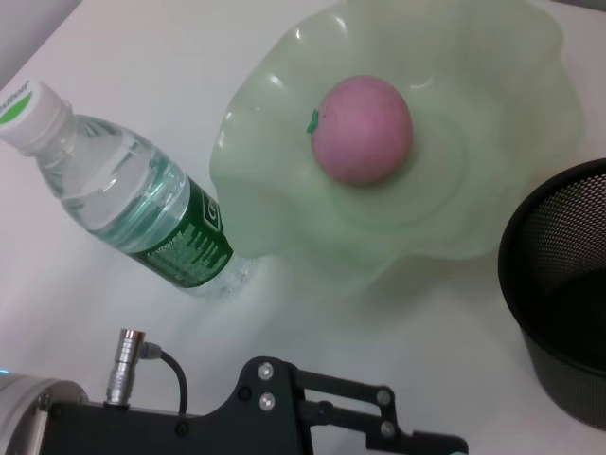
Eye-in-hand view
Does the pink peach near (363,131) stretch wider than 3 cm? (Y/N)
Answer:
Y.
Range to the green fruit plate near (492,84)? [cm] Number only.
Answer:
35
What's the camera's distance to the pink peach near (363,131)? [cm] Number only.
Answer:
34
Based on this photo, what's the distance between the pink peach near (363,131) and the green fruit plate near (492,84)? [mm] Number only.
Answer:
87
